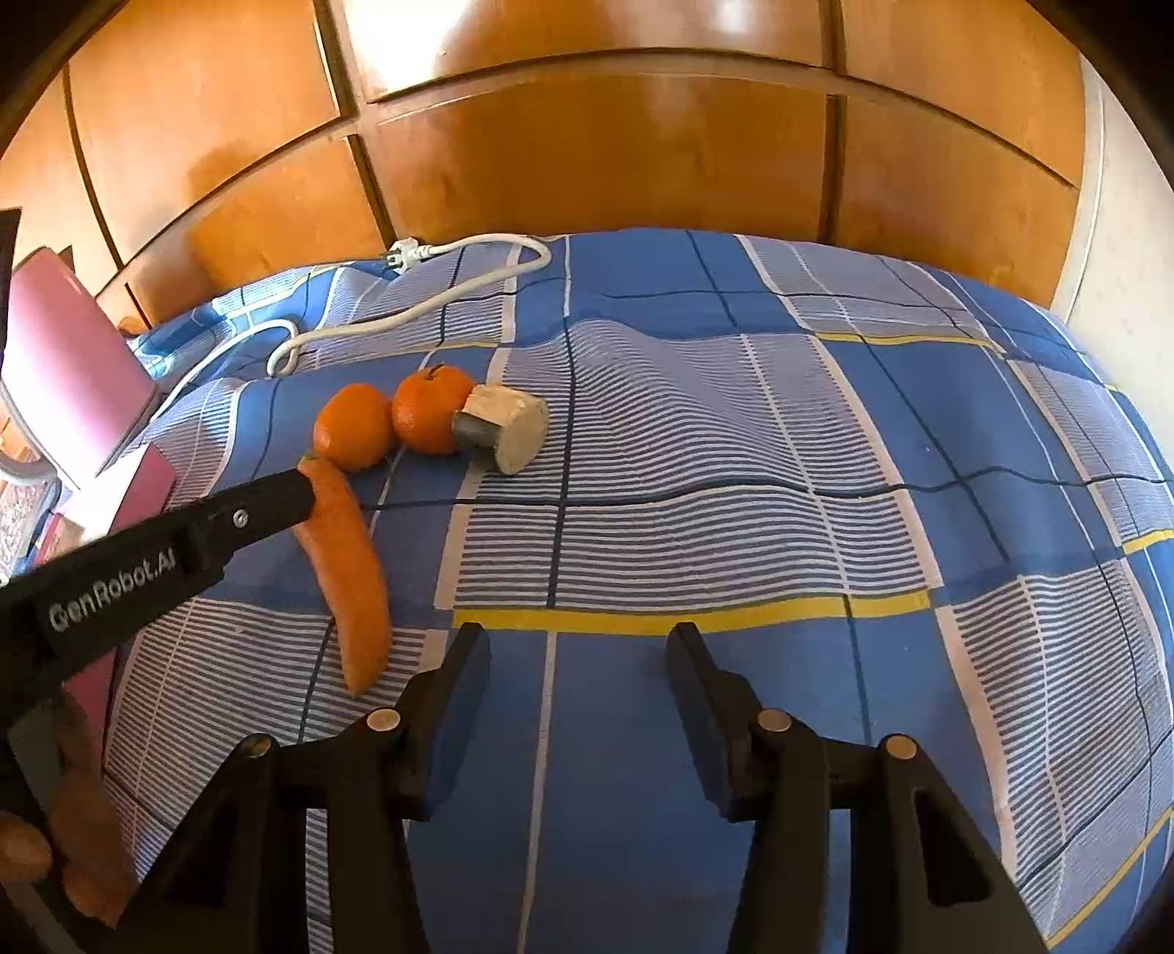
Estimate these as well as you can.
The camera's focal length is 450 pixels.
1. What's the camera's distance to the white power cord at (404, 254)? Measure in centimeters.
31.3 cm
